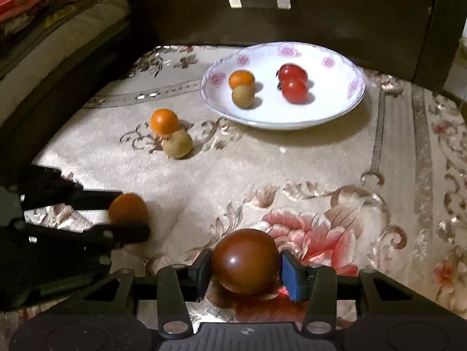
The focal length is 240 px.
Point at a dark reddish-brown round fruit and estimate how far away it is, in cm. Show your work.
Pixel: (244, 259)
Edges: (245, 229), (245, 295)
Size in the image = 295 - 229 = 66 px
Physical size ≈ 3.7 cm
Depth = focal length · physical size / size in the image = 240 · 3.7 / 66 = 13.5 cm
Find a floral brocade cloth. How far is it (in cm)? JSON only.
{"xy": [383, 188], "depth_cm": 18.7}
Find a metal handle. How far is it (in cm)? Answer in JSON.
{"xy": [239, 0], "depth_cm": 25.6}
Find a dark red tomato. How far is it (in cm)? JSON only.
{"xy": [294, 90], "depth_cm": 23.4}
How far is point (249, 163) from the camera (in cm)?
22.0
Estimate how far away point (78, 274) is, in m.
0.101
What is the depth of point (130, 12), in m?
0.340
